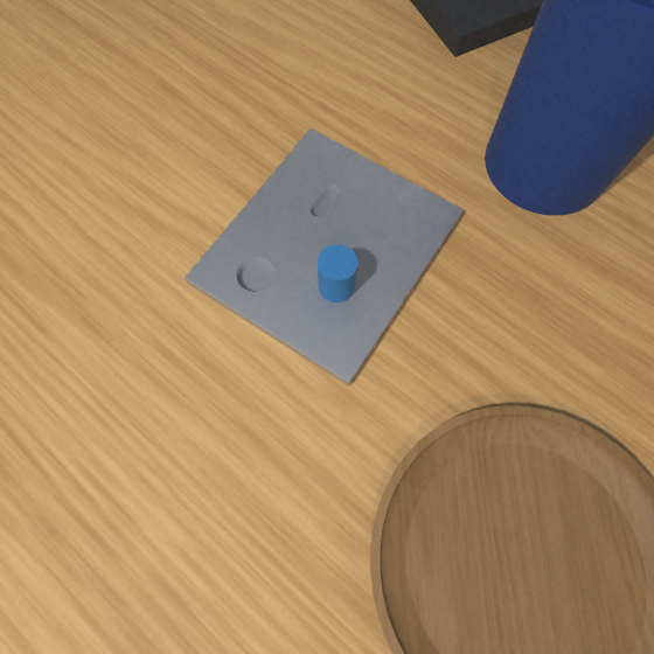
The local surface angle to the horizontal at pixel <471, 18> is 0°.
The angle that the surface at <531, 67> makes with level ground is 89°.
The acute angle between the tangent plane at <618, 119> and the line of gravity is 1°.
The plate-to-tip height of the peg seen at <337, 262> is 3 cm.
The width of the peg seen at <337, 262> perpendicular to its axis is 2 cm.
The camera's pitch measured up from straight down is 21°.
